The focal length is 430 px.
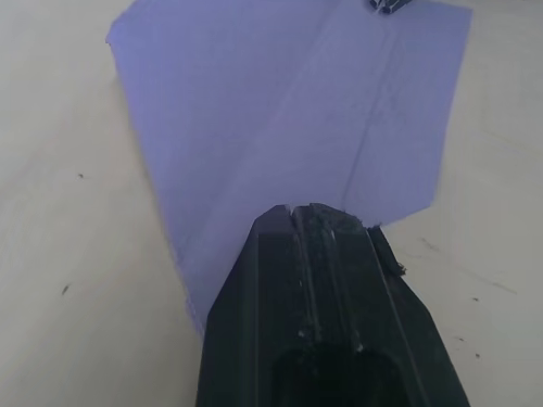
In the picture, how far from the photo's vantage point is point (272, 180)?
0.102 m

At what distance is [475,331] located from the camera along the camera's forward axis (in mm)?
91

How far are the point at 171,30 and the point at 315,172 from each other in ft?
0.193

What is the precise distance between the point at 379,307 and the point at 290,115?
63 mm

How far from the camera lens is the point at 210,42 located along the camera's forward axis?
117 mm

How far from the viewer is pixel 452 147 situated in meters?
0.108

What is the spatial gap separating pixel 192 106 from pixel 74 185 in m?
0.036

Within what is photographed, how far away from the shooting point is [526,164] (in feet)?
0.359

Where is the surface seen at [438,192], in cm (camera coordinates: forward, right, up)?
(10.2, 4.0, 0.3)

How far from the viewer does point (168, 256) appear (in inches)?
3.65

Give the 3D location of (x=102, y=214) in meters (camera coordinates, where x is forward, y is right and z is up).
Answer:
(0.101, -0.040, -0.003)

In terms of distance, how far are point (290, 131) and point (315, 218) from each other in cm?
3.7

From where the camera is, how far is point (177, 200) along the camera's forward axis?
0.320ft

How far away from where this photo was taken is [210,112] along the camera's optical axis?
0.108 meters

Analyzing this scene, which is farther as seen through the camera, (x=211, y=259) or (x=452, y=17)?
(x=452, y=17)

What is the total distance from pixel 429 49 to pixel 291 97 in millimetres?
45

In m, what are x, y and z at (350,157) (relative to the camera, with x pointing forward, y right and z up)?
(0.106, 0.020, 0.011)

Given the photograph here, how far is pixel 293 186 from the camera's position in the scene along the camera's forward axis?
4.01 inches

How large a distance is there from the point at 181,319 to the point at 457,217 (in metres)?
0.066
